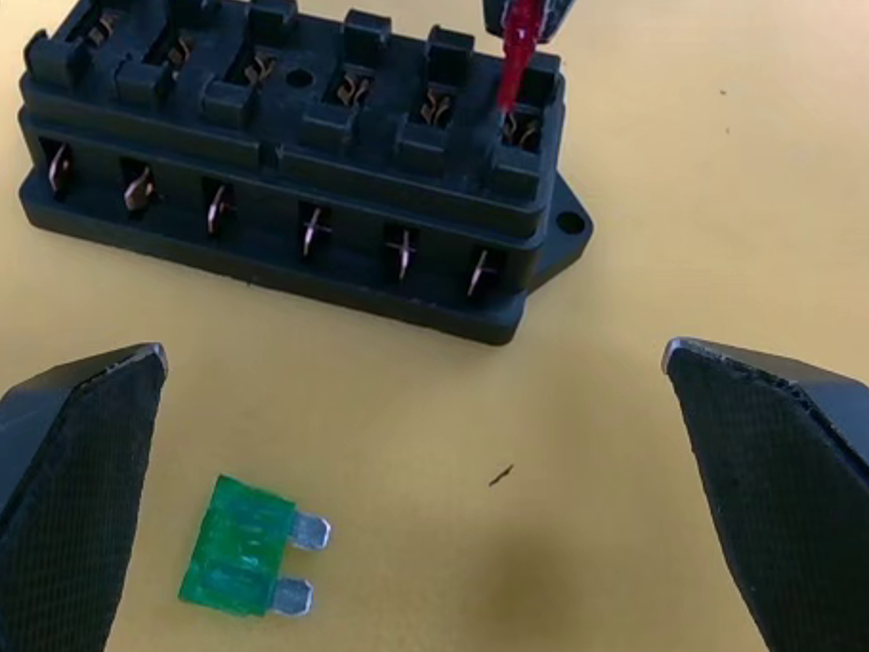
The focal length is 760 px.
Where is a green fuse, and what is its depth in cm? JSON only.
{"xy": [249, 524], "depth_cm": 11.1}
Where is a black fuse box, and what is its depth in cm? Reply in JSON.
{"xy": [260, 142], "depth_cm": 12.7}
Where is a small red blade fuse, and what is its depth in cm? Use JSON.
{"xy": [524, 16], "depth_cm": 11.2}
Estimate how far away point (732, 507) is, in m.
0.087
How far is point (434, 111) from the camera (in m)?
0.134
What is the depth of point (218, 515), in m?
0.112
